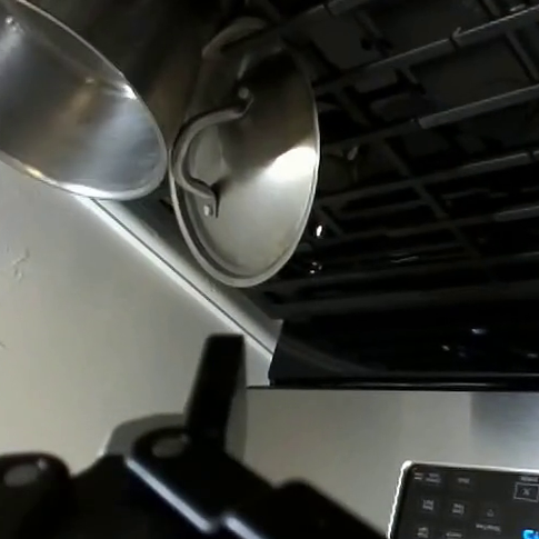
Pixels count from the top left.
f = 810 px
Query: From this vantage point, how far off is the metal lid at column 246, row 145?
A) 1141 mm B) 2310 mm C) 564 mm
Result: C
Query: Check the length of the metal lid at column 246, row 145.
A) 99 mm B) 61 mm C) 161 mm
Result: C
